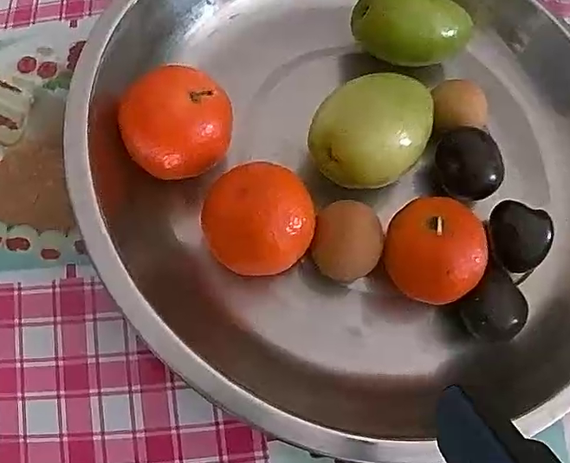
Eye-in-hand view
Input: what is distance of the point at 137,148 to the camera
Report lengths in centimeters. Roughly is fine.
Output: 17
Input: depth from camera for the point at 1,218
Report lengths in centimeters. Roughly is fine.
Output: 18
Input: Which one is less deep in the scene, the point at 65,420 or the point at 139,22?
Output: point at 65,420
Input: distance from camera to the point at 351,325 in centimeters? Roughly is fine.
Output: 18
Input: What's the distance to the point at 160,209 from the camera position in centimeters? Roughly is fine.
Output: 18
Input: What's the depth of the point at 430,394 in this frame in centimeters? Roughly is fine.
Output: 17
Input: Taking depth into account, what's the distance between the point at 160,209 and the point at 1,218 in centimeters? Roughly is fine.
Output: 6
